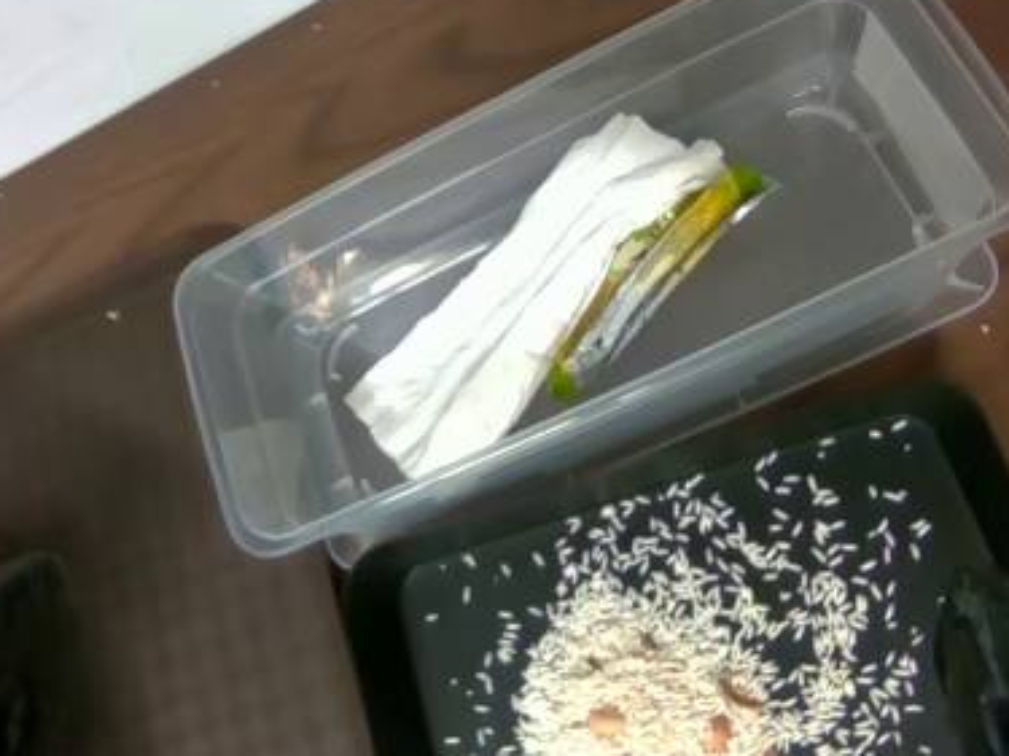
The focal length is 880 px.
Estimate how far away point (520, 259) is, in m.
0.409
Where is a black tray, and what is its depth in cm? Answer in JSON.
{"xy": [415, 652], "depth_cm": 40.0}
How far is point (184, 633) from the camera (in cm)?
43.6
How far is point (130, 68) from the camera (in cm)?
52.2
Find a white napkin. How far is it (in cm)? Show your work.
Location: (439, 396)
Edges: (391, 452), (674, 139)
Size in pixels = sqrt((674 - 391)**2 + (452 - 139)**2) = 422 px
Actual size ~ 19.6 cm
Depth = focal length * actual size / size in pixels = 880 * 19.6 / 422 = 40.9 cm
